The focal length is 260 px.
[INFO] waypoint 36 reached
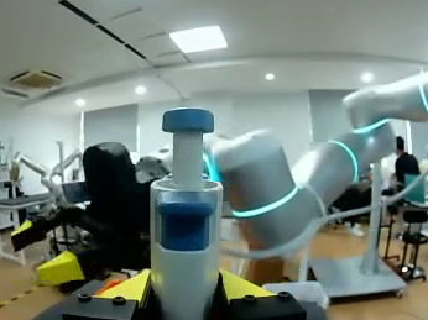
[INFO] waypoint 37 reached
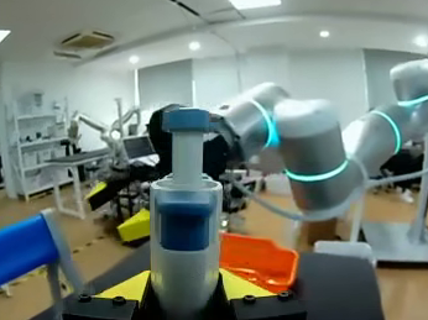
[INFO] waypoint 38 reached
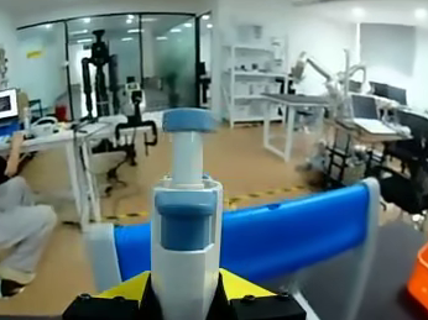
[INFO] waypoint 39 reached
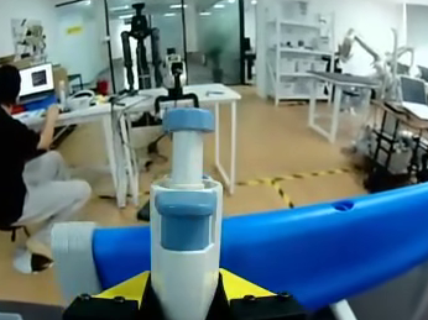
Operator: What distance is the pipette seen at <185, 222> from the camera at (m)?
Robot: 0.08 metres
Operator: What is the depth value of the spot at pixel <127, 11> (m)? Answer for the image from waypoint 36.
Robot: 2.17 metres
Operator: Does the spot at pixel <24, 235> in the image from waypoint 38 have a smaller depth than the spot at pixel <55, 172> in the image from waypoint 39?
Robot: Yes
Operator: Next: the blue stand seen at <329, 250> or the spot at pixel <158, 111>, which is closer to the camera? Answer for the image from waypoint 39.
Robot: The blue stand seen at <329, 250>
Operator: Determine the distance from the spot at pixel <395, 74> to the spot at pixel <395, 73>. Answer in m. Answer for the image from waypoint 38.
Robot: 0.03 metres
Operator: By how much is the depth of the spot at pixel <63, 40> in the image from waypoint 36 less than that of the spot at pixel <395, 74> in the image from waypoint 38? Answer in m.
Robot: 2.06 metres
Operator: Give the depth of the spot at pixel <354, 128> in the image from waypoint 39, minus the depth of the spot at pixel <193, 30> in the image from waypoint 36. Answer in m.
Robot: 0.69 metres
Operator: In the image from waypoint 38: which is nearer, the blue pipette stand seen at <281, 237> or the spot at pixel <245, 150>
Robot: The blue pipette stand seen at <281, 237>
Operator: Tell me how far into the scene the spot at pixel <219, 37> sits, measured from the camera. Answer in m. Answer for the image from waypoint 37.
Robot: 4.19 metres
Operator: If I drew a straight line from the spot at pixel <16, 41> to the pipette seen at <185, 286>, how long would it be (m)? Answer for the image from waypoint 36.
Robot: 3.30 metres
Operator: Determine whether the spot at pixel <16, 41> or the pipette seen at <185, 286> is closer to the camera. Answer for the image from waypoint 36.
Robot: The pipette seen at <185, 286>
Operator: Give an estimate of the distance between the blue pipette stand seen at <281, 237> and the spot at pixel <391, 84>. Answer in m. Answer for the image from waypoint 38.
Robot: 6.14 metres
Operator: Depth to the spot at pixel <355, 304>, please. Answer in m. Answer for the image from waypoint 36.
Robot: 1.63 metres
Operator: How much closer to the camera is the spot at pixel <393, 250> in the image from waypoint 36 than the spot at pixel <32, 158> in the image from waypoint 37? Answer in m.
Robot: 1.21 metres
